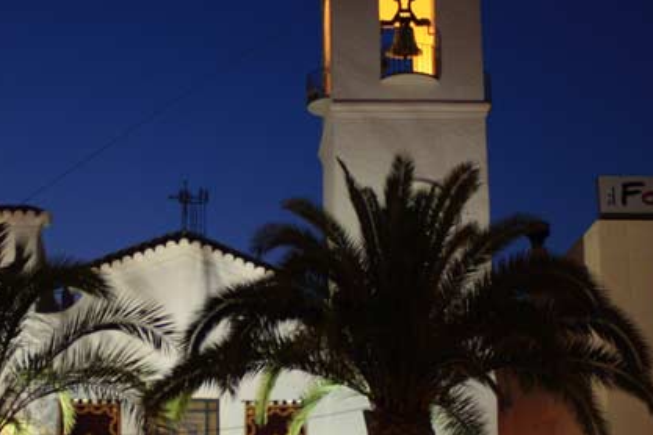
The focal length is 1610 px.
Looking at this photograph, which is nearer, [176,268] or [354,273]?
[354,273]

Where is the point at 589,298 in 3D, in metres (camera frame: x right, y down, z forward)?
(3.63, 1.12, 22.52)

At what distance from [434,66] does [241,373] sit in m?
11.7

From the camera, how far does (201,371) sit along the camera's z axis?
77.5ft

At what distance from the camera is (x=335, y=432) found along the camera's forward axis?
32380 millimetres

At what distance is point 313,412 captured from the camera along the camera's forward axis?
106 feet

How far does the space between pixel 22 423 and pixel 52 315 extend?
2409mm

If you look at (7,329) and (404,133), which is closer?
(7,329)

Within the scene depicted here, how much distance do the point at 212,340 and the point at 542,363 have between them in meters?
12.1

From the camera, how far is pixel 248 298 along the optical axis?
22.8 metres

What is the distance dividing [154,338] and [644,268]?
989cm

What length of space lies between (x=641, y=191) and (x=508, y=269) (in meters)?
11.2

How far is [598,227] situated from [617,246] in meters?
0.52

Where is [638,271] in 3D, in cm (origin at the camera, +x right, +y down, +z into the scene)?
(608, 107, 3190)

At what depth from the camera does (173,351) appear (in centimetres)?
3239

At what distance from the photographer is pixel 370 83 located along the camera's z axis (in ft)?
109

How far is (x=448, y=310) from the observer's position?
2232 cm

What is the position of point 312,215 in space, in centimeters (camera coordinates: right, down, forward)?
(-21, -3, 2339)

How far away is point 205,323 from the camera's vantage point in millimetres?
23495

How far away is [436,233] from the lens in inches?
885

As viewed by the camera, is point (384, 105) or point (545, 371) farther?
point (384, 105)
